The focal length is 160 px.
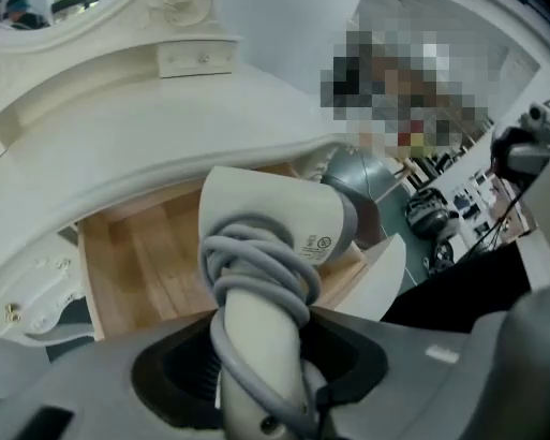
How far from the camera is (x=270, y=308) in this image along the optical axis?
0.09m

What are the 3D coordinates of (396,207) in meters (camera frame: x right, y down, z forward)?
(1.275, -0.146, 1.543)

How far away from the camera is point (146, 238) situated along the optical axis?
206 mm

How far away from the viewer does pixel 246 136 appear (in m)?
0.19

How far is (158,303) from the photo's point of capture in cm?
16.8

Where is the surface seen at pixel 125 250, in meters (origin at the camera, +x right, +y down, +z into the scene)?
(-0.225, 0.043, 0.183)

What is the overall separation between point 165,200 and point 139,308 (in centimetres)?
18.2

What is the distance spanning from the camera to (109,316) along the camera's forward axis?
9.7 centimetres

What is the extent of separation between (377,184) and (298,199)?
1670 mm

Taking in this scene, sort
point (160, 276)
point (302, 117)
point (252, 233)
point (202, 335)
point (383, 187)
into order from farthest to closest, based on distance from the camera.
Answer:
point (383, 187) → point (302, 117) → point (160, 276) → point (252, 233) → point (202, 335)

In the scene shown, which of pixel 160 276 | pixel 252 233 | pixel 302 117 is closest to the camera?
pixel 252 233

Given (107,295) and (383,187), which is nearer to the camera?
(107,295)

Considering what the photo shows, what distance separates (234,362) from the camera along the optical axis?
64 mm

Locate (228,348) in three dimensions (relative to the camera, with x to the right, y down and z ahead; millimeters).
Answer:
(-23, 69, 69)

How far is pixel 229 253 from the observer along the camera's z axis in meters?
0.10

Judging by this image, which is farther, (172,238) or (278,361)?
(172,238)

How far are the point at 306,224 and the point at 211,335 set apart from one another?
99mm

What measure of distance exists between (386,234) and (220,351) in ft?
5.15

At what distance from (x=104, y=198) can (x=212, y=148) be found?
0.397 ft

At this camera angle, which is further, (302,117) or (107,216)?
(302,117)

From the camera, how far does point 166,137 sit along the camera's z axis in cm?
15.4

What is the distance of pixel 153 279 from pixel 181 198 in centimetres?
14.9

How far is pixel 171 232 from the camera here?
0.23 meters
